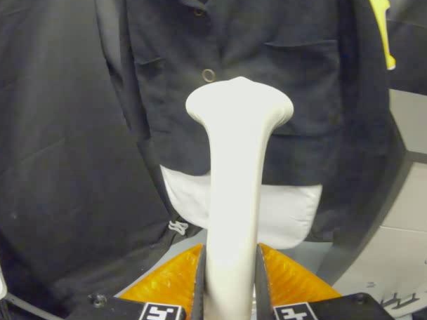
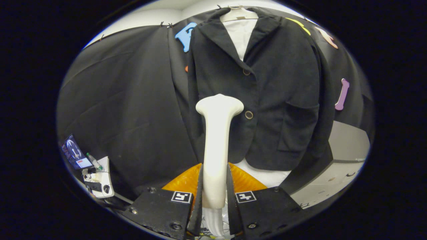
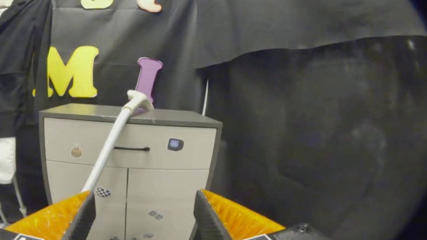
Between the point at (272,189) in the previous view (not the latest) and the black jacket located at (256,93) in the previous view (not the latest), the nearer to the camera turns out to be the point at (272,189) in the previous view (not the latest).
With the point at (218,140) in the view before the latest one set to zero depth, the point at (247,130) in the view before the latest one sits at 0.140 metres.
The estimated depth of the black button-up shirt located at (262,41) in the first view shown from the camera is 0.254 metres.
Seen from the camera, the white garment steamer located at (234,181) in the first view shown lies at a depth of 0.142 metres.
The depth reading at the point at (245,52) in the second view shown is 0.213 metres.
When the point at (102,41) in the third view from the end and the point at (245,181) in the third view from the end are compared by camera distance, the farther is the point at (102,41) in the third view from the end.
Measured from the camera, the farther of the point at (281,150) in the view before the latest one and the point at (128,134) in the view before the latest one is the point at (128,134) in the view before the latest one.
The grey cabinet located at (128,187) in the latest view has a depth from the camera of 0.500 metres.
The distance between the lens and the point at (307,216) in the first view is 0.360 metres.
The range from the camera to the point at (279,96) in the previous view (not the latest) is 0.215 metres.
